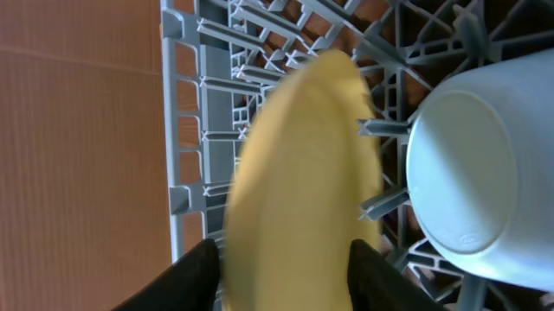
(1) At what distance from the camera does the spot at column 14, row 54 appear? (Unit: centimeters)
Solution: Around 33.6 cm.
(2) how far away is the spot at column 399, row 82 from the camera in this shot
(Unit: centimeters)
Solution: Around 22.7 cm.
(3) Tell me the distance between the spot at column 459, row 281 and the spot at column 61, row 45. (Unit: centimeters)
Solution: Around 51.6 cm.
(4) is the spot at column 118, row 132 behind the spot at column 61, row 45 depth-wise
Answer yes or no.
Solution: Yes.
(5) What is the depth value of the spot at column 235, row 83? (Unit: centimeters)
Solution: Around 29.3 cm.
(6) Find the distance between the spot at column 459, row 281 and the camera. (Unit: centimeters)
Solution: Around 20.6 cm.
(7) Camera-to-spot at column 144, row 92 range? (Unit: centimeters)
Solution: Around 45.8 cm.
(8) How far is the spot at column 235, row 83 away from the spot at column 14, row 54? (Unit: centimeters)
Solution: Around 28.1 cm.
